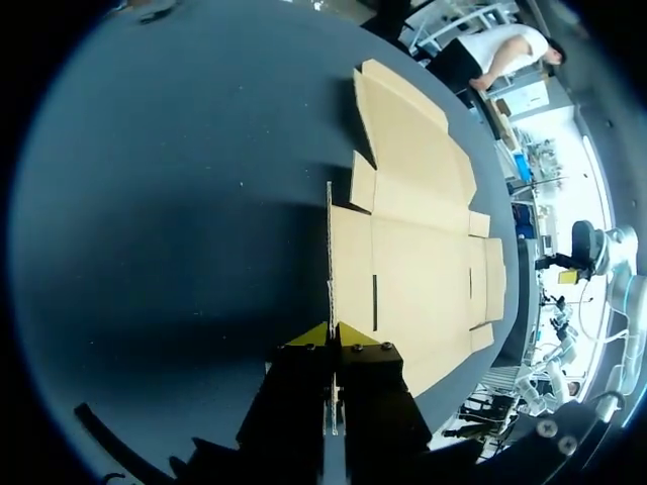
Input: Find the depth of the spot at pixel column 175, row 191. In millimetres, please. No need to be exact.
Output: 94 mm
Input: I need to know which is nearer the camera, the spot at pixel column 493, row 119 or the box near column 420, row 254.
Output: The box near column 420, row 254
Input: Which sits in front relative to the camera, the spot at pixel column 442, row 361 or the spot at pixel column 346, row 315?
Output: The spot at pixel column 346, row 315
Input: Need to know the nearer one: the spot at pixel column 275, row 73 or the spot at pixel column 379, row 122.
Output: The spot at pixel column 275, row 73
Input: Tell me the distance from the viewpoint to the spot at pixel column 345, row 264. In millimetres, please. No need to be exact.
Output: 147 mm
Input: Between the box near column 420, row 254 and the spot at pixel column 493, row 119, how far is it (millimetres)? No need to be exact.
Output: 1386 mm
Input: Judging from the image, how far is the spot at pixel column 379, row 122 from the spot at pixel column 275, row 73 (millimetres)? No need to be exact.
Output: 115 mm
